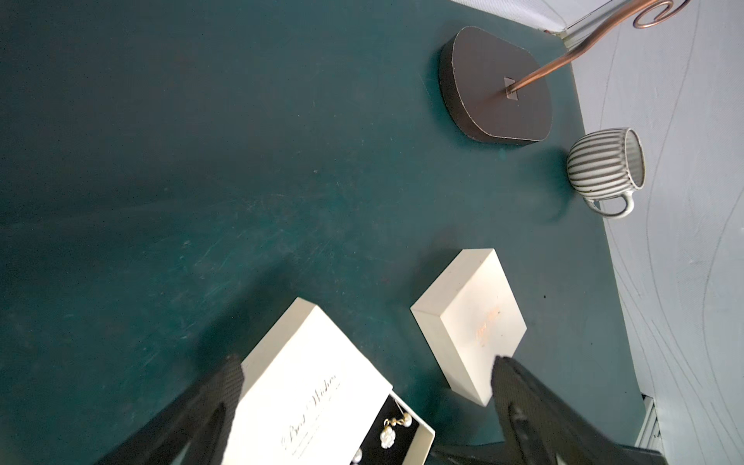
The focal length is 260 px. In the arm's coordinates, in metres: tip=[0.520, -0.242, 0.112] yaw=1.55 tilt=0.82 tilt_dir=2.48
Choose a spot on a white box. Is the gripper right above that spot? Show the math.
White box: pixel (466, 310)
Where the gripper would land: (311, 338)
Error right in the image: about 0.132 m
Error up in the image: about 0.005 m
Image right, in the arm's axes = (cos(yaw), sin(yaw)) = (cos(1.55), sin(1.55)) = (0.021, 1.000)
Image up, in the arm's axes = (-sin(yaw), cos(yaw)) = (-1.000, 0.021)
Move = error right * image right + error up * image up = 0.132 * (0.021, 1.000) + 0.005 * (-1.000, 0.021) = (-0.002, 0.132) m
Target = tip + move = (0.520, -0.242) + (-0.002, 0.132) = (0.518, -0.110) m
Length of the move = sqrt((-0.002)^2 + 0.132^2) = 0.132 m
Lined up (within 0.02 m)? 0.132 >= 0.02, so no
